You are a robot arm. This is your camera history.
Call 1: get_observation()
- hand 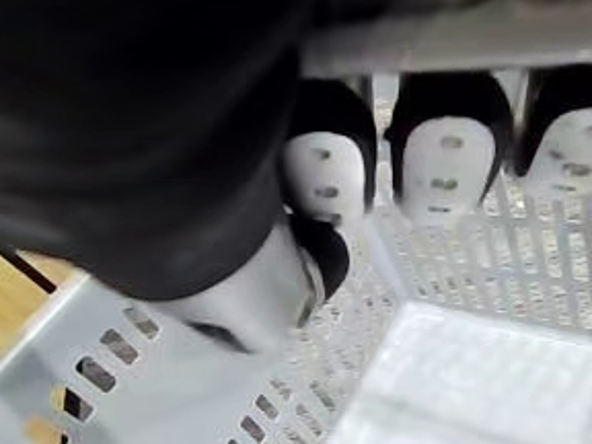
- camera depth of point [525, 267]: 33 centimeters.
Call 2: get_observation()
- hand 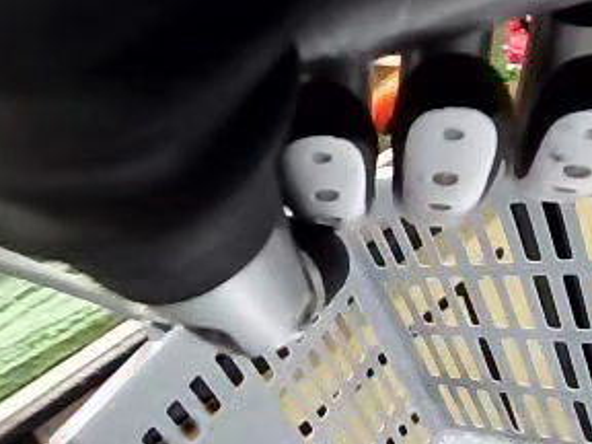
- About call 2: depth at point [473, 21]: 6 centimeters.
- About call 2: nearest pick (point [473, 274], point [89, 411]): Point [89, 411].
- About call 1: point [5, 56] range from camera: 5 centimeters.
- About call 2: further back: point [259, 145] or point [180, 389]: Point [180, 389].
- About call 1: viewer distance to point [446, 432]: 34 centimeters.
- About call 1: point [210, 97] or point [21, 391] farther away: Point [21, 391].
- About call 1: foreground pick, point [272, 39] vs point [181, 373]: Point [272, 39].
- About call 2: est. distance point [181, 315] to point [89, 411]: 17 centimeters.
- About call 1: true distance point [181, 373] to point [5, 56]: 23 centimeters.
